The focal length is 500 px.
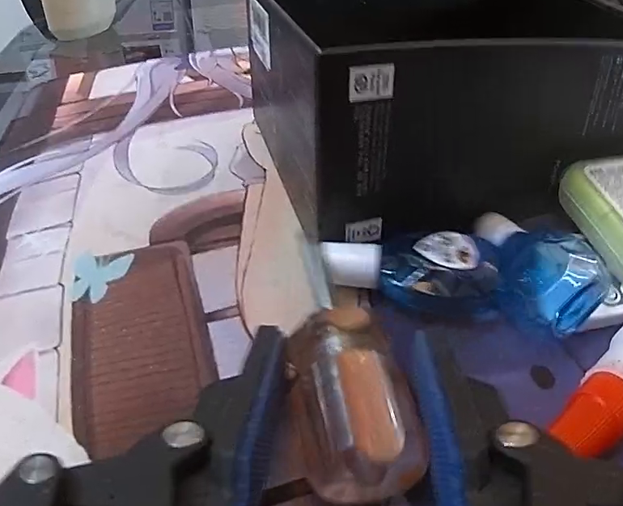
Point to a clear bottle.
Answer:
(355, 423)

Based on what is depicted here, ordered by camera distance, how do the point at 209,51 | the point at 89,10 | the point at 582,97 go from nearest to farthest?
1. the point at 582,97
2. the point at 209,51
3. the point at 89,10

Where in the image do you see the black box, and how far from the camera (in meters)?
[469,109], 0.138 meters

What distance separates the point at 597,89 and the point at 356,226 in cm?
9.9

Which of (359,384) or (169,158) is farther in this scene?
(169,158)

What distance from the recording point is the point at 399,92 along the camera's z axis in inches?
5.03

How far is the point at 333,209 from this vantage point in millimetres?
148

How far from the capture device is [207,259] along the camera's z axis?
0.169 metres

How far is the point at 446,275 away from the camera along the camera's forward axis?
5.44 inches

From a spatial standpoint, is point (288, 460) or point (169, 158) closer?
point (288, 460)

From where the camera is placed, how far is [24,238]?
0.179 meters

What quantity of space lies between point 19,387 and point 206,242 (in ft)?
0.273

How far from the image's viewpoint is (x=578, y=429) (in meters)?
0.098

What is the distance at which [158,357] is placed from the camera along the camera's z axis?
0.454 ft

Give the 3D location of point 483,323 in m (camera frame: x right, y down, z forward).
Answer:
(0.052, 0.022, 0.144)

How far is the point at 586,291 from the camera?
11.9 cm

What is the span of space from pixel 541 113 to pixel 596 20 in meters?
0.114

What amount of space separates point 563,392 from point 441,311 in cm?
4.4

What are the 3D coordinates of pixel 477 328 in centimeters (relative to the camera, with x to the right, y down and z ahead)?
(5.0, 2.3, 14.3)
